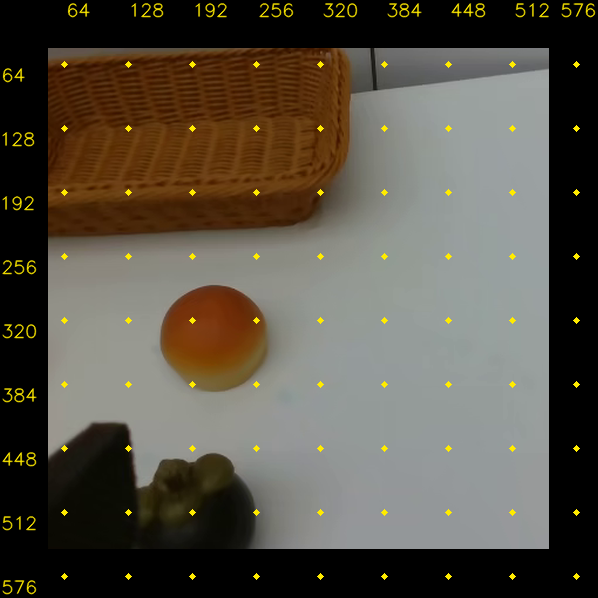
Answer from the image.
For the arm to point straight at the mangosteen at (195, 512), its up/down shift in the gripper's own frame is 6 in down.
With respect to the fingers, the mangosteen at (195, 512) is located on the left.
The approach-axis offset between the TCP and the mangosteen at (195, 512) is 7 in.
